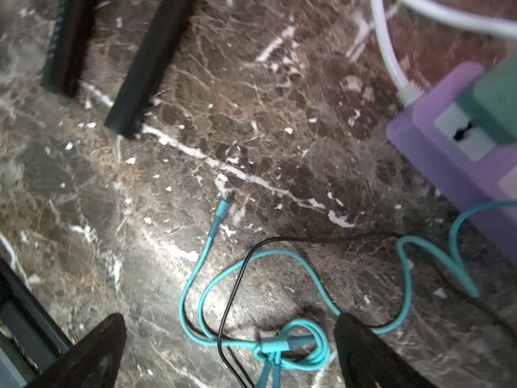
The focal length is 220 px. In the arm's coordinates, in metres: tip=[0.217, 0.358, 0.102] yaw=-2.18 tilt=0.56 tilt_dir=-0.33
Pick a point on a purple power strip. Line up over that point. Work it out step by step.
Purple power strip: at (478, 171)
Where the gripper would land: (248, 272)
Error right in the image ≈ 0.146 m
Error up in the image ≈ 0.071 m
Image right, in the arm's axes = (cos(yaw), sin(yaw)) = (cos(-2.18), sin(-2.18)) = (-0.572, -0.820)
Image up, in the arm's axes = (-sin(yaw), cos(yaw)) = (0.820, -0.572)
Move = error right * image right + error up * image up = 0.146 * (-0.572, -0.820) + 0.071 * (0.820, -0.572) = (-0.025, -0.160) m
Target = tip + move = (0.217, 0.358) + (-0.025, -0.160) = (0.192, 0.198) m
Distance to move = sqrt((-0.025)^2 + (-0.160)^2) = 0.162 m
Lined up before the move (within 0.02 m)? 0.162 >= 0.02, so no
